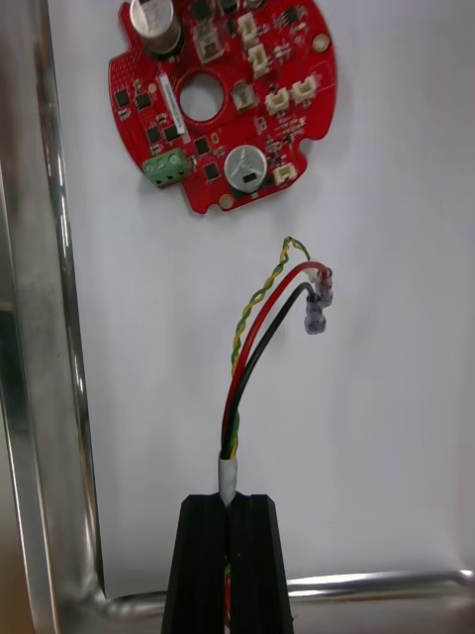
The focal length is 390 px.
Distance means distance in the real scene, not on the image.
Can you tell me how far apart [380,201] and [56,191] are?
140 mm

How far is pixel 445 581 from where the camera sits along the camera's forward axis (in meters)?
0.209

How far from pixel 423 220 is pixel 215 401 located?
127 millimetres

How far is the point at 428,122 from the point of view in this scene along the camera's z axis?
0.554 feet

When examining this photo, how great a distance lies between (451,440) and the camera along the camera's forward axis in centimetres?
19.8

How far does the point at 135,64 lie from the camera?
0.509 feet

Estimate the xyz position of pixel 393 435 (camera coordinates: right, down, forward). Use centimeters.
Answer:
(8.3, 6.0, 19.6)

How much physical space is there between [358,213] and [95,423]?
0.156 m

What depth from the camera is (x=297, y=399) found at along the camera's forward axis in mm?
189

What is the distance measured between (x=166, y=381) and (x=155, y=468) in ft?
0.147

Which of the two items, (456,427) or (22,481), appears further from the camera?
(456,427)

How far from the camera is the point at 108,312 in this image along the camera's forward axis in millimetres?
176

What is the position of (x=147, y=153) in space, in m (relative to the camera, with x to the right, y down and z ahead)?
(-0.034, -0.068, 0.163)

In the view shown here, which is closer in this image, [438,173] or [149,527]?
[438,173]

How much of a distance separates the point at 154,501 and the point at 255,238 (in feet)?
0.453

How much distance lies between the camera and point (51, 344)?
164mm

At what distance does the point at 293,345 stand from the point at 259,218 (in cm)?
6.0

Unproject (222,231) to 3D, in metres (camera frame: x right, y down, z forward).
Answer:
(-0.003, -0.038, 0.172)

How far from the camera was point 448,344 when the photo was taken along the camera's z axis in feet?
0.619

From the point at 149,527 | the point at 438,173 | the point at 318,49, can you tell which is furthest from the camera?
the point at 149,527

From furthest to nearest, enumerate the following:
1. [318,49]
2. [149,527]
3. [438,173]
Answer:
[149,527], [438,173], [318,49]

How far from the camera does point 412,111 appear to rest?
168mm

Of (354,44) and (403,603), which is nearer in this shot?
(354,44)
